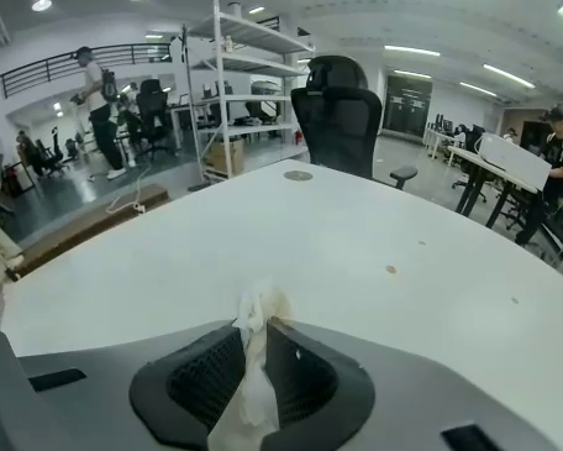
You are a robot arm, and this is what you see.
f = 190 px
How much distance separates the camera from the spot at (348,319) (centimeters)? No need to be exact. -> 13 cm
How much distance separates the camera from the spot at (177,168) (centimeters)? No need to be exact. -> 205 cm
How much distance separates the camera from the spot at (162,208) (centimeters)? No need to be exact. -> 26 cm
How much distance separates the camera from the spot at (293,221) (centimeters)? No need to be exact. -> 24 cm
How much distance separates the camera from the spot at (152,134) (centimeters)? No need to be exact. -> 221 cm
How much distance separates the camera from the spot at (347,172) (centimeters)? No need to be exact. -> 86 cm
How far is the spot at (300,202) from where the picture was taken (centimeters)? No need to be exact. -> 28 cm
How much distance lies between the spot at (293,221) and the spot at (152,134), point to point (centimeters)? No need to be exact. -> 306 cm
